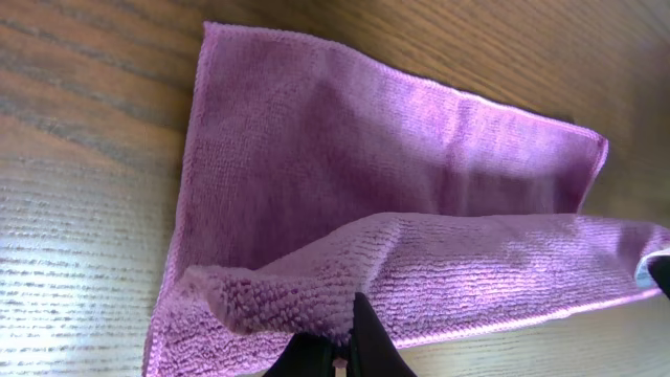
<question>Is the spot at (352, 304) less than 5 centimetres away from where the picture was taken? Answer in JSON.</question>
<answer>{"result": false}</answer>
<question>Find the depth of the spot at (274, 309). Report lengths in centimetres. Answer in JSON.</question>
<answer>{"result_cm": 7.7}</answer>
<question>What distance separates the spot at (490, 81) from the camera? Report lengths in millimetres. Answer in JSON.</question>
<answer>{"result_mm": 222}</answer>
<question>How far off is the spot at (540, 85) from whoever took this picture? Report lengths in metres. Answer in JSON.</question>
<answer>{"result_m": 0.247}</answer>
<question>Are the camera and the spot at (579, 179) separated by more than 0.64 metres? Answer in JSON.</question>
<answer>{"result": false}</answer>
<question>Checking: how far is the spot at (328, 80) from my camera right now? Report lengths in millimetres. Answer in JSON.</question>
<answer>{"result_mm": 169}</answer>
